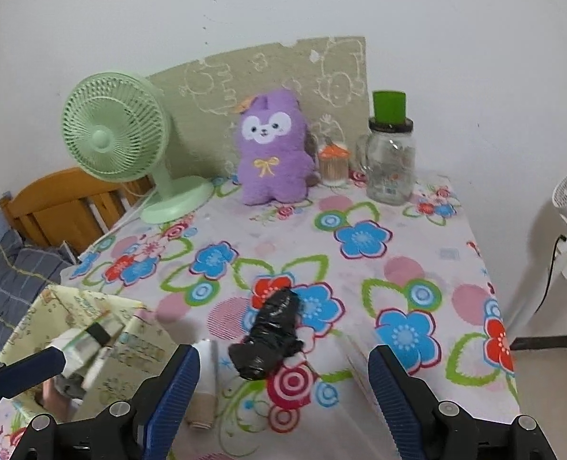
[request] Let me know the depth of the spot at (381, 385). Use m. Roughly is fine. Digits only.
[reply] 0.09
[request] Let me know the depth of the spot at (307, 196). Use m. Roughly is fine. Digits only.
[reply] 0.54
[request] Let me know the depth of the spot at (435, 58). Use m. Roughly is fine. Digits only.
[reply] 0.43
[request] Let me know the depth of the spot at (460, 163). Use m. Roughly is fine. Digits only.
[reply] 0.53
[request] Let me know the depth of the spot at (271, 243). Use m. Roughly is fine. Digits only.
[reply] 0.44
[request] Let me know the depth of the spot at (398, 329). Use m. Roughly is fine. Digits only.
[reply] 0.28
